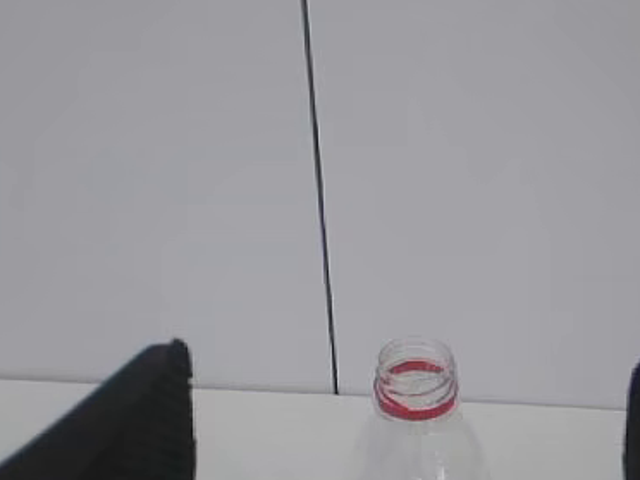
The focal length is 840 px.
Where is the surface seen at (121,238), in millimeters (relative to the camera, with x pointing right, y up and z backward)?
(-138, 2, -613)

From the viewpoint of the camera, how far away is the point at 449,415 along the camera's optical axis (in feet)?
1.01

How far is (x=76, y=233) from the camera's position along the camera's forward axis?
2.031ft

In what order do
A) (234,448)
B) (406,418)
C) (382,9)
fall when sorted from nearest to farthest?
1. (406,418)
2. (382,9)
3. (234,448)

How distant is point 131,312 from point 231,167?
0.498ft

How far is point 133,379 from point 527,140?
440 mm

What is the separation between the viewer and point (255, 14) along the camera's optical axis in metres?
0.51

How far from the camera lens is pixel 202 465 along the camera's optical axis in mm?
593

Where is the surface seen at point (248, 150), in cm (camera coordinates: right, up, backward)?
(-4.6, 5.8, -55.5)

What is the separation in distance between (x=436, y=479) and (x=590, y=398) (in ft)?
1.06

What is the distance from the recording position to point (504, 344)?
1.943 ft

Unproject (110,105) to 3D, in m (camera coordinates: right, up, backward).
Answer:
(-0.133, 0.087, -0.559)

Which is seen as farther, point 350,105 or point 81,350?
point 81,350

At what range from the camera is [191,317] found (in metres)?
0.64

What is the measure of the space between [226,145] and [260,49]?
72 millimetres

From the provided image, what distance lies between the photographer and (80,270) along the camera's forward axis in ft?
2.09

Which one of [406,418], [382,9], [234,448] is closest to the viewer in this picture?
[406,418]

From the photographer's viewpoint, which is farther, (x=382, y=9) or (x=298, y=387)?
(x=298, y=387)

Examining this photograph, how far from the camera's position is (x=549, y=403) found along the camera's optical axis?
609 millimetres

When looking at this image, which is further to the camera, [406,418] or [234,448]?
[234,448]

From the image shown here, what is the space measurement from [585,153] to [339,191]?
16.1 centimetres

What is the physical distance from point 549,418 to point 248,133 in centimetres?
29.2

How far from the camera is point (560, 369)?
23.32 inches
